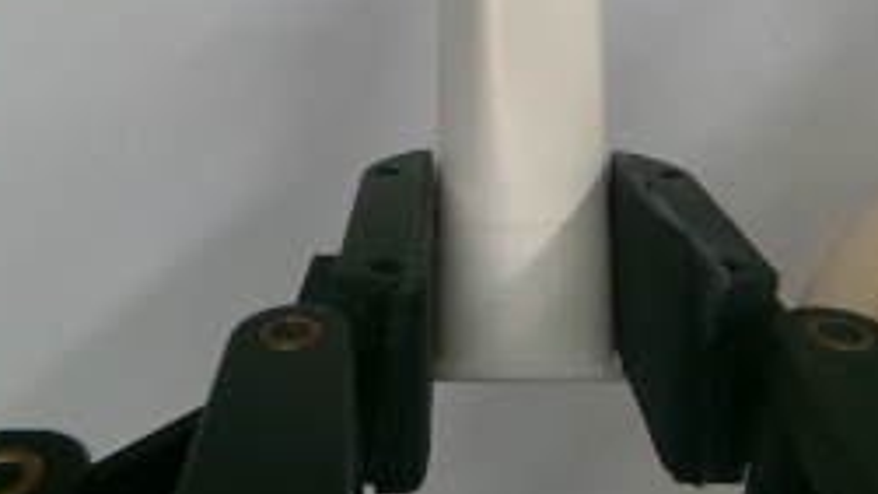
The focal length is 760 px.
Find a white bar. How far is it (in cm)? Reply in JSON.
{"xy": [522, 148], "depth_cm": 8.9}
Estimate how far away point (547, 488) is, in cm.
15.9
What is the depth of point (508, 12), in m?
0.092
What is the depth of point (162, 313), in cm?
16.1
